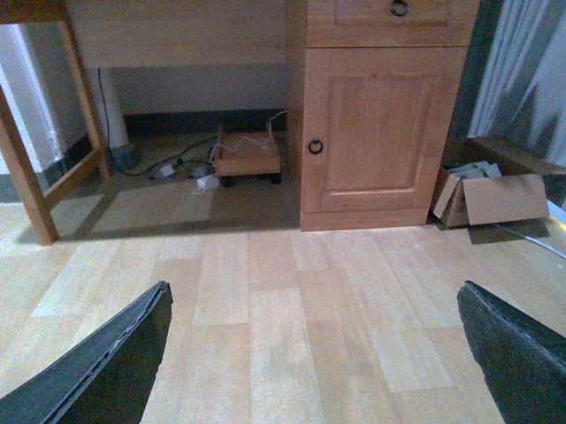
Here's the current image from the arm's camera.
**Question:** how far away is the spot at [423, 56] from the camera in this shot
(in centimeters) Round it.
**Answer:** 86

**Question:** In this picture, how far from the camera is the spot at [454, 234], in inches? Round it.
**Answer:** 42

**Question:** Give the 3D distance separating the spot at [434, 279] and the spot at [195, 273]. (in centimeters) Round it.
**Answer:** 62

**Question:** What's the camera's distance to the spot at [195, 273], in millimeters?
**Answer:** 938

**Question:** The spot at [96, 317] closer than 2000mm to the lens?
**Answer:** yes

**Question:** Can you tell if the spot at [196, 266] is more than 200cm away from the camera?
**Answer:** no

